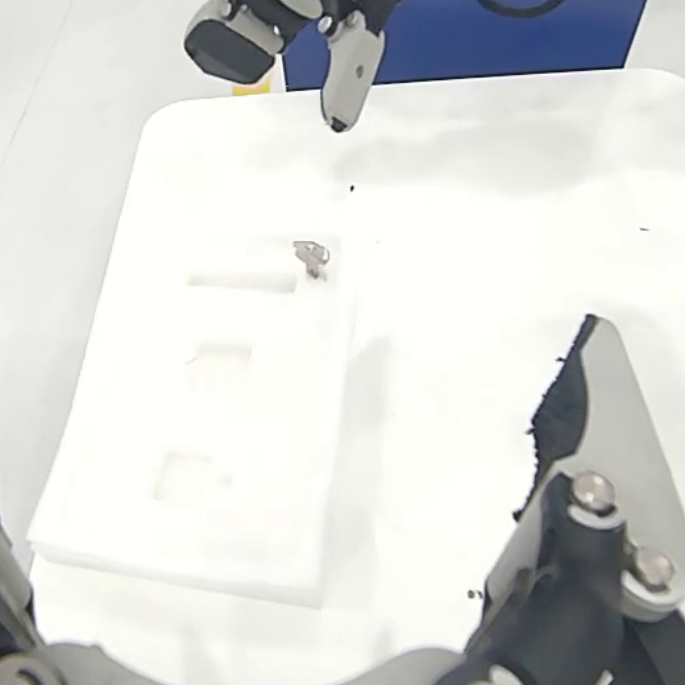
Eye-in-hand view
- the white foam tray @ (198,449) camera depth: 45 cm.
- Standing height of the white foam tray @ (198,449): 4 cm.
